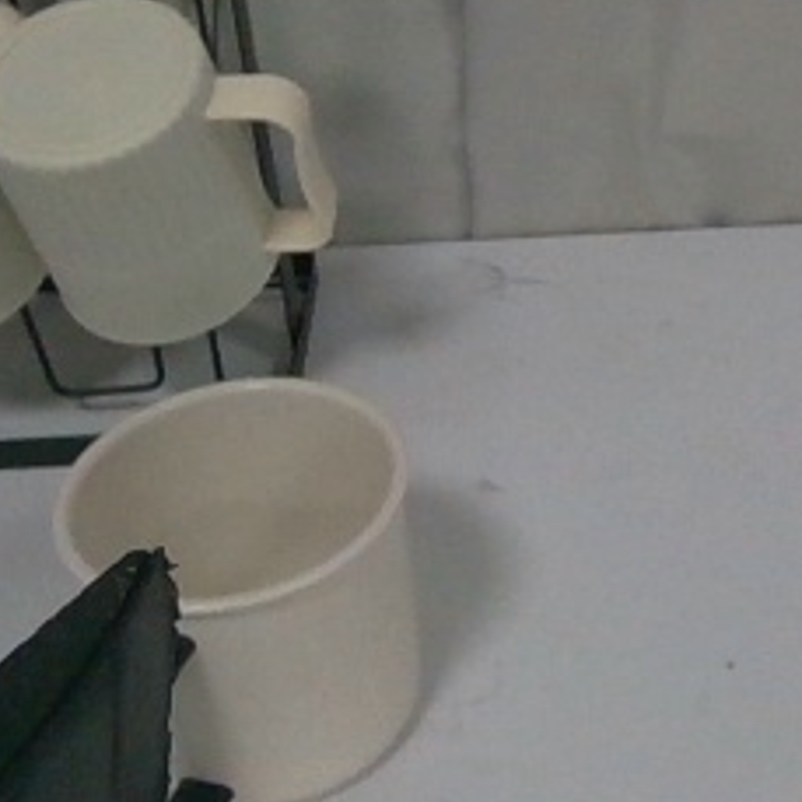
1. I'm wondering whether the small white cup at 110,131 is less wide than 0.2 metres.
yes
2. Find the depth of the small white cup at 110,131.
42.0 centimetres.
